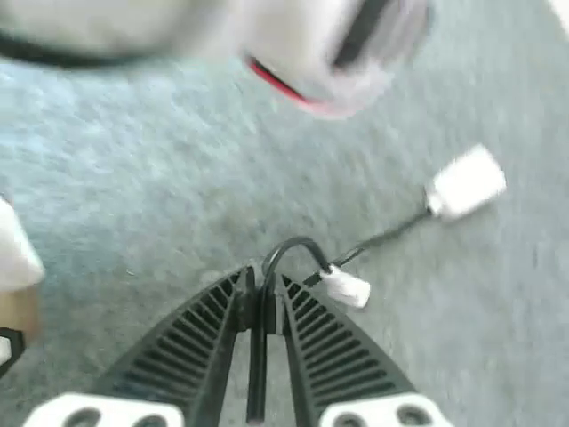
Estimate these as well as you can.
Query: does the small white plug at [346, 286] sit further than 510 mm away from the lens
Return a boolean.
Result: False
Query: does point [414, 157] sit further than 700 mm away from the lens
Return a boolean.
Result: False
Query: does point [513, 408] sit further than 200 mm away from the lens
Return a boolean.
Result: True
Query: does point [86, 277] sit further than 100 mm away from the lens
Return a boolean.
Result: True
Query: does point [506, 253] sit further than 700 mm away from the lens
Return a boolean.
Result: False
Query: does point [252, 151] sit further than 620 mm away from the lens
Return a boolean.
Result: False
